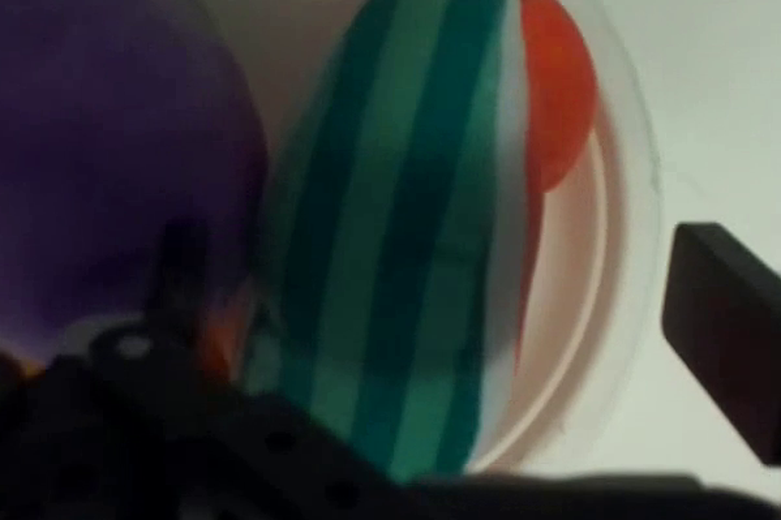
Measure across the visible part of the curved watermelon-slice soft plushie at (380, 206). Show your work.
True span: about 4.4 cm
Edges: (271, 189), (528, 231)
Apparent span = sqrt((528 - 271)^2 + (231 - 189)^2) = 260 px
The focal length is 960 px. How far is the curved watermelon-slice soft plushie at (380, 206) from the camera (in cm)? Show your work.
Distance = focal length * true span / apparent span = 960 * 4.4 / 260 = 16.2 cm
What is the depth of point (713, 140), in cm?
24.5
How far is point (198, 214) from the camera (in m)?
0.160
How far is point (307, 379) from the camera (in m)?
0.158
